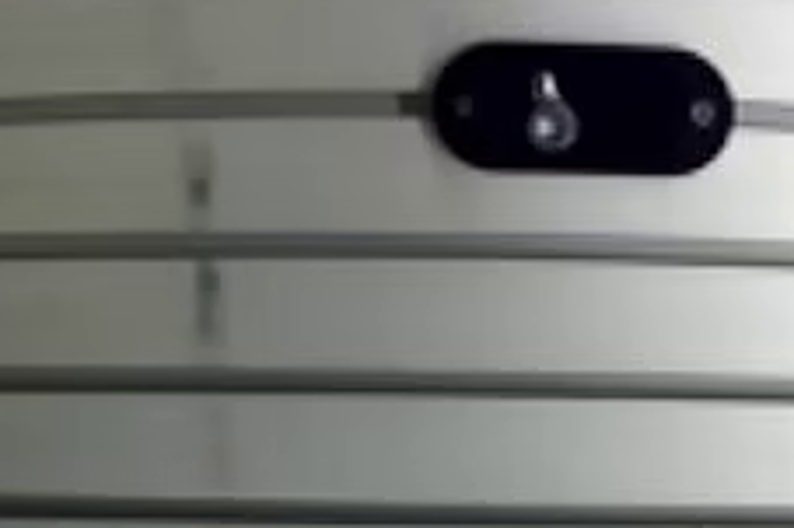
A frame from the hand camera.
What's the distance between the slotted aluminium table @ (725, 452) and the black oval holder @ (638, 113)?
The 3D distance between the slotted aluminium table @ (725, 452) and the black oval holder @ (638, 113) comes to 13.1 cm.
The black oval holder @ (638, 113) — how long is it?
The object referred to as the black oval holder @ (638, 113) is roughly 10.8 cm long.
